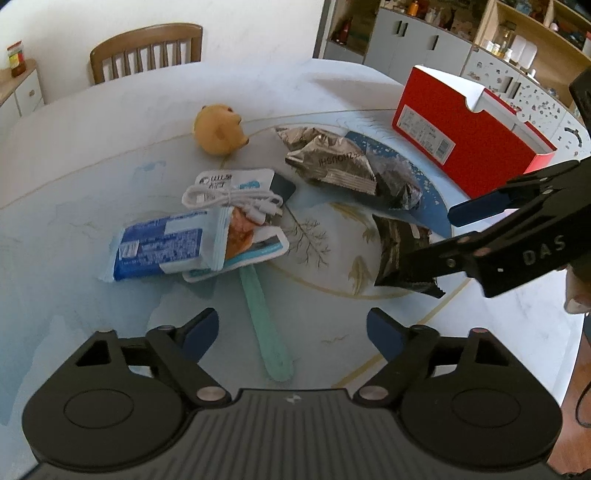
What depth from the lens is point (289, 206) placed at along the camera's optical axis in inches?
9.73

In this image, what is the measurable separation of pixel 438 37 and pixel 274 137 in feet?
6.830

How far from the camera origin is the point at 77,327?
5.85 inches

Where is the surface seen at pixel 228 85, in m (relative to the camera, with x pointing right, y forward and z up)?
(-0.110, 0.404, 0.275)

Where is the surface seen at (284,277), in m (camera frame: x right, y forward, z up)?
(-0.006, 0.203, -0.022)

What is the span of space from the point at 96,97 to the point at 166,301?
0.451 metres

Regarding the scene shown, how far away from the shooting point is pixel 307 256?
0.217m

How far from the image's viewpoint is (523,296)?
9.00 inches

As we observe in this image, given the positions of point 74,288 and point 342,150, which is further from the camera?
point 342,150

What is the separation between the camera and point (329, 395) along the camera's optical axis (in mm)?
59

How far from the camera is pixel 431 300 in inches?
8.26

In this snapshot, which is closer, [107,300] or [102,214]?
[107,300]

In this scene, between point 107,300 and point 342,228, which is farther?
point 342,228

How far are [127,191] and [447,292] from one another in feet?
1.031

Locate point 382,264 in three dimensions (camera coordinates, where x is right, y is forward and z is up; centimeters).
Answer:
(6.6, 19.6, -1.3)

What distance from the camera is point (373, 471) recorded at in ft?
0.116

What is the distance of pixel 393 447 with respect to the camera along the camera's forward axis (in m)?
0.041

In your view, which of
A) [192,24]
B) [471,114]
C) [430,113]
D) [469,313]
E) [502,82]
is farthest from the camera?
[502,82]

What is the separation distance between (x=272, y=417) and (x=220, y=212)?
0.472 ft

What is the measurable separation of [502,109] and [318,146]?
46.9 cm

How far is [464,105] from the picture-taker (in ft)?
0.855

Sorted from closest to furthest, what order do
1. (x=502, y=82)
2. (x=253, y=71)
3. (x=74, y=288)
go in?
(x=74, y=288) < (x=253, y=71) < (x=502, y=82)

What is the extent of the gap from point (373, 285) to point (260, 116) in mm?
276
